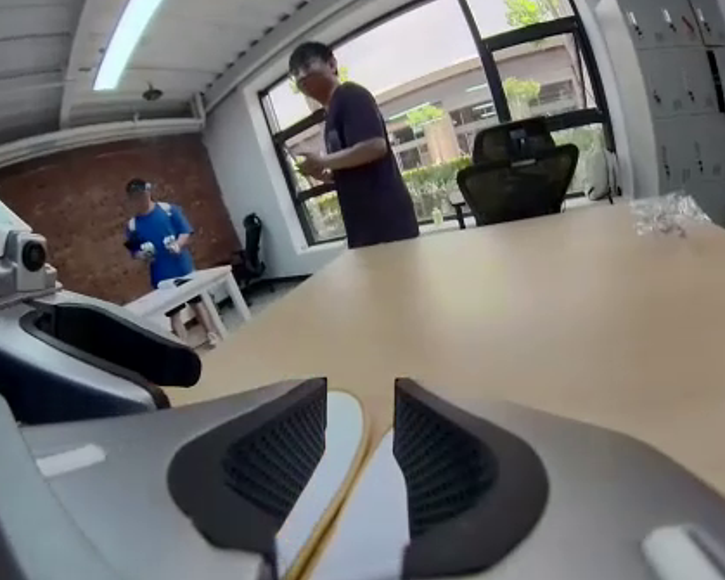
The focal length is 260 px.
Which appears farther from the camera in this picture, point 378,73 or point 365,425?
point 378,73

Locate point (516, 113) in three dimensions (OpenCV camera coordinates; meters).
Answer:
(1.343, -1.484, 1.702)

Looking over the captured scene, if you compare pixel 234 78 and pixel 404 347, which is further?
pixel 234 78

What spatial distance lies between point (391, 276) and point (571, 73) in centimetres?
252.0

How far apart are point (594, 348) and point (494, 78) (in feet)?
7.98

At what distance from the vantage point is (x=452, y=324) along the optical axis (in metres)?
0.34

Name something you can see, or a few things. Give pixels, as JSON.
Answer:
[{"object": "slippers", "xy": [334, 501]}]

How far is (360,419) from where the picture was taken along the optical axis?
237mm

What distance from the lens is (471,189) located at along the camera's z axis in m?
0.96

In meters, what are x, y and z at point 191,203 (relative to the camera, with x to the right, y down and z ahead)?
(-2.274, -1.077, 2.924)

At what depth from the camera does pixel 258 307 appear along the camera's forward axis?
2868mm

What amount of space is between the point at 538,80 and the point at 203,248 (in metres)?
4.15

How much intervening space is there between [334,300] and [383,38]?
9.026 feet

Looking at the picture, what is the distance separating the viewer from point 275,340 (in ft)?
1.51

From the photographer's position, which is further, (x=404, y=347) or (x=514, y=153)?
(x=514, y=153)

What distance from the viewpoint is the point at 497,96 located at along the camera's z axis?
1.65m

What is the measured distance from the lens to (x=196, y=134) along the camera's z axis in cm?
287.3

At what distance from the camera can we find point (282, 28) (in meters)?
1.71
